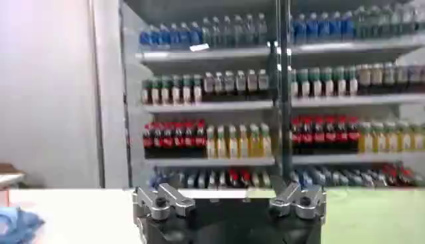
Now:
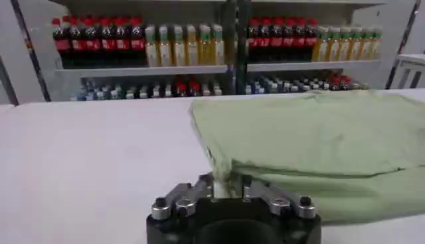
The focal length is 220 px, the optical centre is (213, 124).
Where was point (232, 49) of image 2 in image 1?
[278, 144]
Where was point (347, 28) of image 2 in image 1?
[391, 123]
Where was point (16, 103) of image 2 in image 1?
[103, 183]
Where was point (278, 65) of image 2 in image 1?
[323, 158]
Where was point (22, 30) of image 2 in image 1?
[126, 133]
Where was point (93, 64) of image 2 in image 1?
[166, 156]
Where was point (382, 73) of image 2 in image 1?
out of view
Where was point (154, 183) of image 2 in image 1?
out of view
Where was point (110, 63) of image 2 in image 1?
[178, 156]
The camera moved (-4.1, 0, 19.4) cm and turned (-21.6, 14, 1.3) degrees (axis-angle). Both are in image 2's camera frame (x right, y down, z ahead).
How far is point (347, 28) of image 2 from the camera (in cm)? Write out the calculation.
In image 1: (391, 123)
Lens distortion: small
With the camera's turn undone = (391, 123) rotated by (21.6, -14, -1.3) degrees = (323, 39)
Shift in x = 323 - 347 = -24 px
Pixels from centre = 323 - 213 = 110 px
Depth = (focal length * move right - pixels from centre * move ahead) / shift = (220 * (-4.1) - 110 * 19.4) / (-24) = (-902 - 2134) / (-24) = -3036 / (-24) = 126.5 cm
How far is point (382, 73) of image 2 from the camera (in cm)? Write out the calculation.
In image 1: out of view, so can't triangulate
Depth by eye ≈ 139.1 cm
